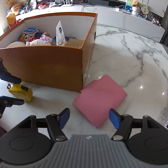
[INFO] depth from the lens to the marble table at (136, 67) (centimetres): 27.1
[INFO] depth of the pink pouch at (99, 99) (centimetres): 18.6
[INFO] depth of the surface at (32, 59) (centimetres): 15.3
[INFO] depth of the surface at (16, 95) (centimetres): 17.7
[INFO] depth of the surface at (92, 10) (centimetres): 124.2
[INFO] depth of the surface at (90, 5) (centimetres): 125.7
